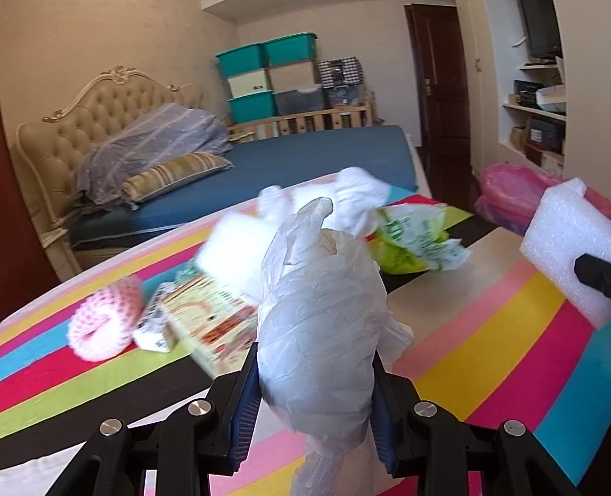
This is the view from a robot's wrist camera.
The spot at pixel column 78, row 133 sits 1.54 m from the camera.
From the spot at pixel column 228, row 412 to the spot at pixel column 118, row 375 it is 0.22 m.
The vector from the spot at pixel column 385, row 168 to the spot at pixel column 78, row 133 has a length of 2.00 m.
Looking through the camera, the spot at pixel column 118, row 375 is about 0.22 m away.
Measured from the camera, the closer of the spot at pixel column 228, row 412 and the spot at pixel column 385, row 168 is the spot at pixel column 228, row 412.
